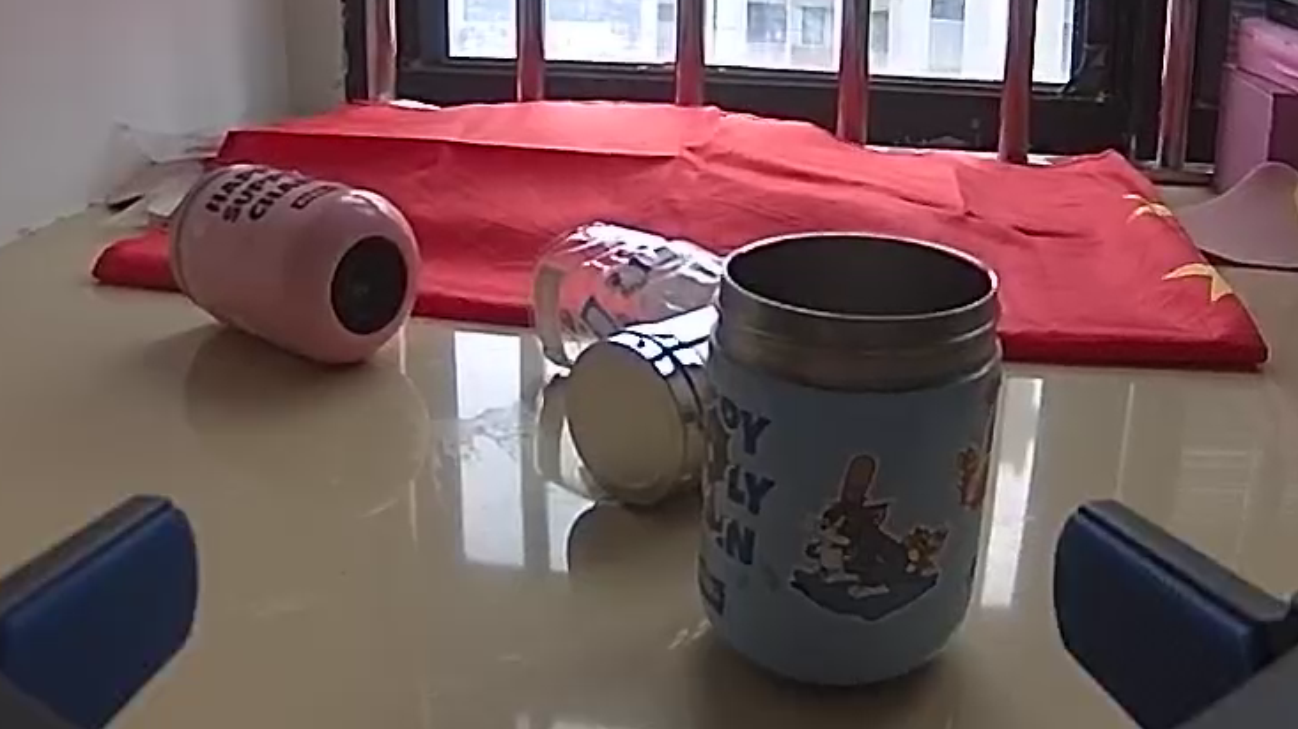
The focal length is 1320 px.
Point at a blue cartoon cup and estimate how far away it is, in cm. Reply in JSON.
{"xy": [856, 347], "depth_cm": 32.0}
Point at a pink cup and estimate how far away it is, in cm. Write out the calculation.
Location: (294, 260)
Endpoints: (269, 342), (315, 179)
Size in the image = √((315 − 269)² + (342 − 179)²) = 169 px
Physical size ≈ 7.6 cm
Depth = focal length × physical size ÷ size in the image = 1320 × 7.6 ÷ 169 = 59.4 cm
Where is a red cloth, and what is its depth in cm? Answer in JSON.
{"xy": [1102, 276], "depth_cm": 71.1}
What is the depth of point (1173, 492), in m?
0.464
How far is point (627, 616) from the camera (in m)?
0.393
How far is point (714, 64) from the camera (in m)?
1.054
